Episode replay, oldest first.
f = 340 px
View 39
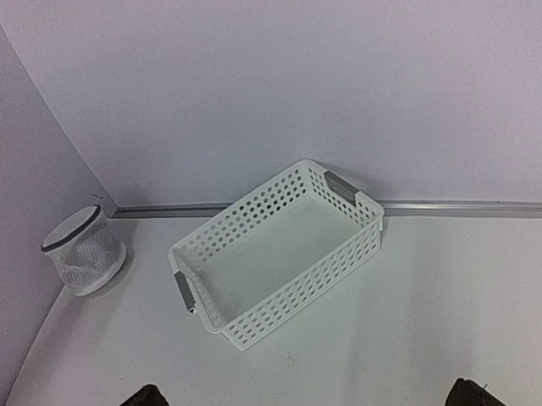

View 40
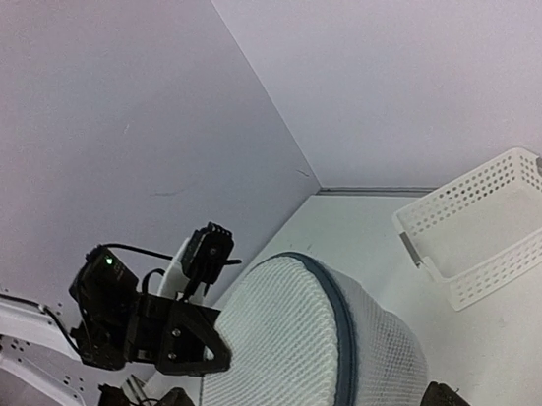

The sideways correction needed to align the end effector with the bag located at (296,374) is 0.6 cm left.
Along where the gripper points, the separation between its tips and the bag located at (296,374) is 5.4 cm.
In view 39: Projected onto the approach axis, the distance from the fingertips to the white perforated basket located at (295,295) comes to 31.7 cm.
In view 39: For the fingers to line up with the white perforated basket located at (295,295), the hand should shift 1.7 cm left.
